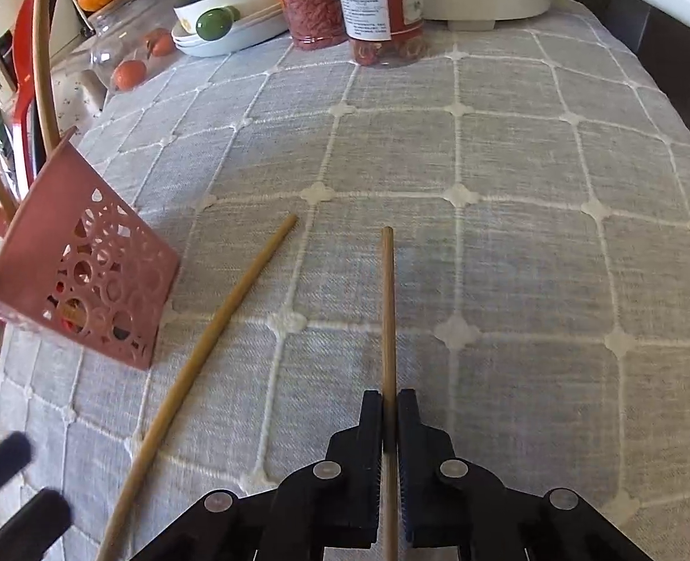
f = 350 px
Out of the point at (342, 440) and the point at (418, 94), closest to the camera is the point at (342, 440).
Comparing the point at (279, 441) with the point at (261, 329), the nearer to the camera is the point at (279, 441).
From the viewpoint of this photo, the point at (379, 136) is 7.5 inches away.
